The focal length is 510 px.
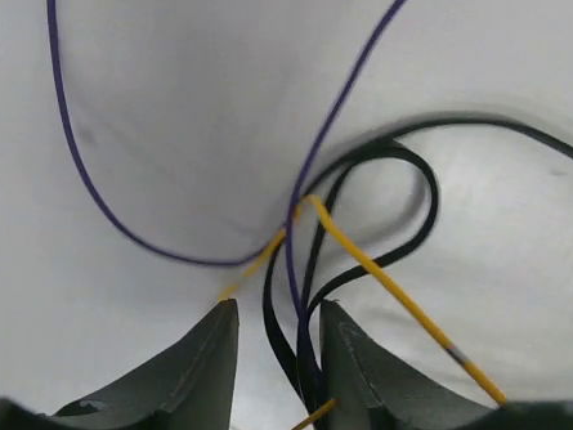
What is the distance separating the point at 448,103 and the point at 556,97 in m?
0.03

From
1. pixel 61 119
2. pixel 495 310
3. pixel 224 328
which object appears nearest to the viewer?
pixel 224 328

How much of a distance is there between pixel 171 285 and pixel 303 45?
79mm

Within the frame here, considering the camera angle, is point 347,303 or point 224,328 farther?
point 347,303

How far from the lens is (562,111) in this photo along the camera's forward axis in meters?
0.14

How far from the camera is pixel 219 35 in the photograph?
0.14 metres

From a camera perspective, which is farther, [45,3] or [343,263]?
[343,263]

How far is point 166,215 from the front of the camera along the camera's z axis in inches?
5.83

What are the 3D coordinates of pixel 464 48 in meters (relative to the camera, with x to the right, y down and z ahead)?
(0.048, -0.045, 0.139)

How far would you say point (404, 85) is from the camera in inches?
5.56

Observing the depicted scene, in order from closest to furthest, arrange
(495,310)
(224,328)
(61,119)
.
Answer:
(224,328) < (61,119) < (495,310)

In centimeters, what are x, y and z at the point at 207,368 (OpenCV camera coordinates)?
(-1.5, 2.9, 9.2)

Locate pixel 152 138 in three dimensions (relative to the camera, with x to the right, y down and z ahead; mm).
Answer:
(-37, -21, 142)

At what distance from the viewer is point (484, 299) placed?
0.527 feet

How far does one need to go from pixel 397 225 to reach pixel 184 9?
84 mm

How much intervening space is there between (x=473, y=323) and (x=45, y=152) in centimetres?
14.0

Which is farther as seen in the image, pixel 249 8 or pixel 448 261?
pixel 448 261

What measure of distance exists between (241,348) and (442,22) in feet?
0.37

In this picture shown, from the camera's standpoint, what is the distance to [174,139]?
0.466ft

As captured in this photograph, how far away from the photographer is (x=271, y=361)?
0.16m

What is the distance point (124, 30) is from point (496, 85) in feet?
0.33

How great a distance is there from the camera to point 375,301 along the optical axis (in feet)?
0.52

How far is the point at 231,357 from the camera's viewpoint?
11.9 cm
